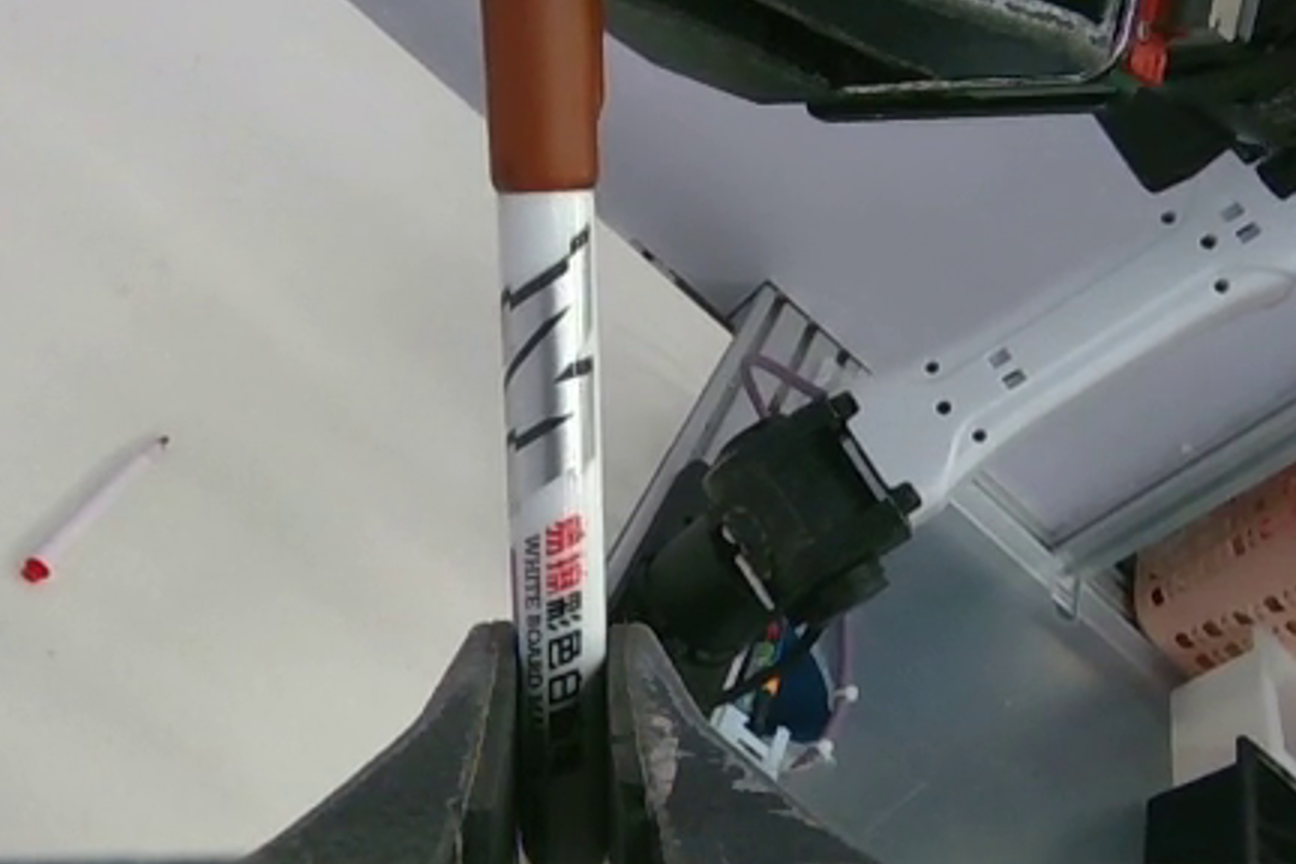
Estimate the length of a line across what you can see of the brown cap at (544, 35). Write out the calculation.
Actual span ≈ 1.1 cm
Edge pixels: (485, 39), (602, 32)
Apparent span = sqrt((602 - 485)^2 + (39 - 32)^2) = 117 px
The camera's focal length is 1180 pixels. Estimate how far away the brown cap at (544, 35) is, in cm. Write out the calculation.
Distance from the camera = focal length * actual span / apparent span = 1180 * 1.1 / 117 = 11.1 cm
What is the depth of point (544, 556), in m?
0.119
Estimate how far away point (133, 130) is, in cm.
57.0
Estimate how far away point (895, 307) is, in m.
0.801
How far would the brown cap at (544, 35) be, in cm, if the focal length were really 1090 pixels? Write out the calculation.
Distance from the camera = focal length * actual span / apparent span = 1090 * 1.1 / 117 = 10.2 cm
